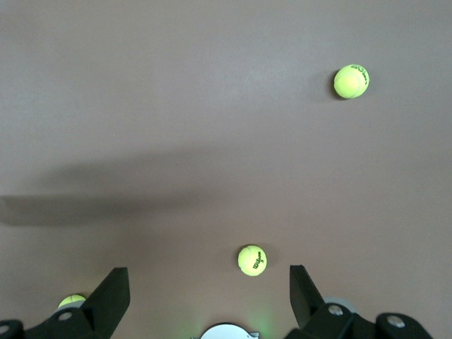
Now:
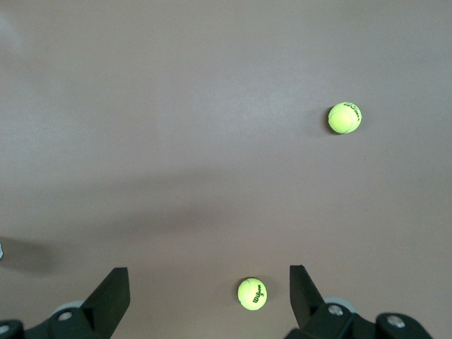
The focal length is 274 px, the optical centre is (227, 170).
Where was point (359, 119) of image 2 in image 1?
[366, 82]
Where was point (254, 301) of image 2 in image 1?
[254, 267]
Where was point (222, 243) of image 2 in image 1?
[222, 211]
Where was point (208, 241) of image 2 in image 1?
[208, 209]
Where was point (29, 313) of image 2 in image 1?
[34, 278]
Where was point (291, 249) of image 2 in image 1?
[291, 217]
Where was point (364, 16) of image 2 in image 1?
out of view
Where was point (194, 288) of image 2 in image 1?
[195, 255]
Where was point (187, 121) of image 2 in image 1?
[186, 85]
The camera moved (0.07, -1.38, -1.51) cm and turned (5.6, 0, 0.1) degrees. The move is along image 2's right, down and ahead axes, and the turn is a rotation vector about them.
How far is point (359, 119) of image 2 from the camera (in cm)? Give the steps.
In image 1: (366, 82)
Lens distortion: small
With the camera's turn undone = (366, 82) rotated by (-5.6, 0, -0.1) degrees = (362, 110)
Parallax in y = 110 − 119 = -9 px, too small to triangulate
Estimated depth ≈ 57.1 cm
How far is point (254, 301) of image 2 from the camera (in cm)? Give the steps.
In image 1: (254, 267)
Lens distortion: small
With the camera's turn undone = (254, 267) rotated by (-5.6, 0, -0.1) degrees = (255, 298)
Parallax in y = 298 − 301 = -3 px, too small to triangulate
Estimated depth ≈ 61.4 cm
